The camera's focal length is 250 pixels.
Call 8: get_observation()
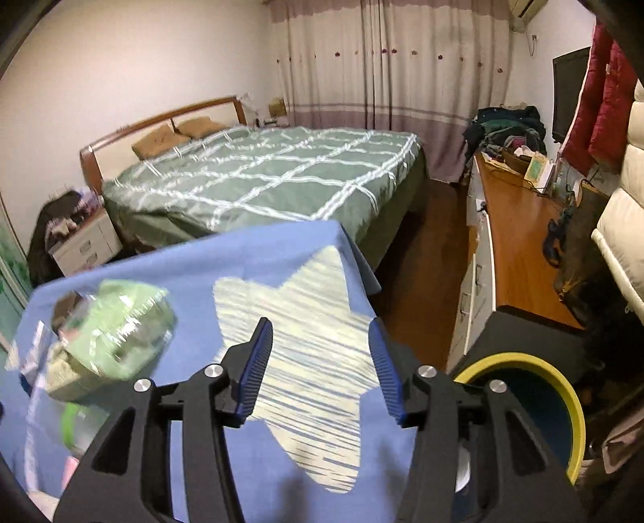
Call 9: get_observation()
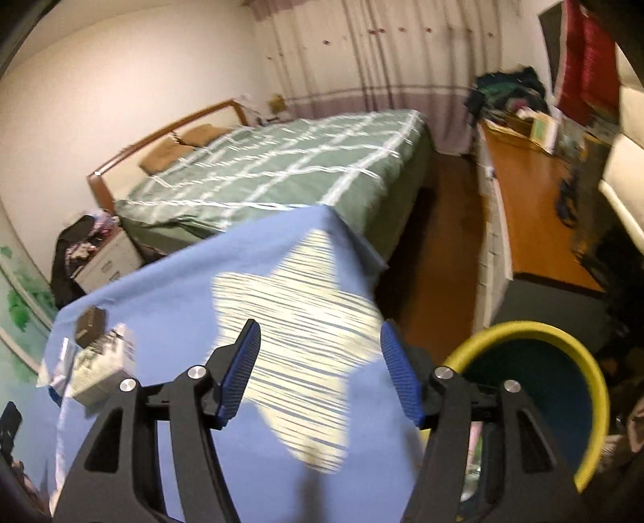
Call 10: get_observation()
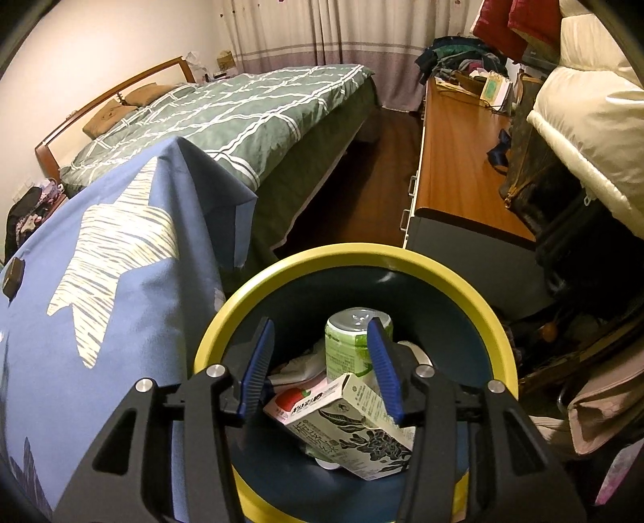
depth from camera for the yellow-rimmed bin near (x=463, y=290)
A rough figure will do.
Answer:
About 17 centimeters
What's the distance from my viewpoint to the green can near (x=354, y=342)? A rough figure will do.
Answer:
About 18 centimeters
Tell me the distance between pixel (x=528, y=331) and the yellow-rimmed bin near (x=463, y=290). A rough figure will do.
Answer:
About 46 centimeters
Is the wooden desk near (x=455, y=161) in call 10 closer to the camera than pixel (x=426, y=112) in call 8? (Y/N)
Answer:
Y
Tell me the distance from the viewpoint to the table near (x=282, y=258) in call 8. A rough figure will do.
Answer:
About 28 centimeters
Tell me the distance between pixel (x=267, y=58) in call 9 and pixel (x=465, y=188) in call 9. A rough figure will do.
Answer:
About 289 centimeters
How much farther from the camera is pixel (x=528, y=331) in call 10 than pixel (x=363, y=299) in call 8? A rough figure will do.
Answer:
17 centimeters
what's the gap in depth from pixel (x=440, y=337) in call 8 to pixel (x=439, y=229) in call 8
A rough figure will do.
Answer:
About 71 centimeters
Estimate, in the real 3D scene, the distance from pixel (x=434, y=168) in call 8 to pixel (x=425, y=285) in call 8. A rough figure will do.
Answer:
About 170 centimeters
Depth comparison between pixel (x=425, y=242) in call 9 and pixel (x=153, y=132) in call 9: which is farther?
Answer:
Pixel (x=153, y=132) in call 9
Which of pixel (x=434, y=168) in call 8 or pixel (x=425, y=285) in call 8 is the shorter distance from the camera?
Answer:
Pixel (x=425, y=285) in call 8
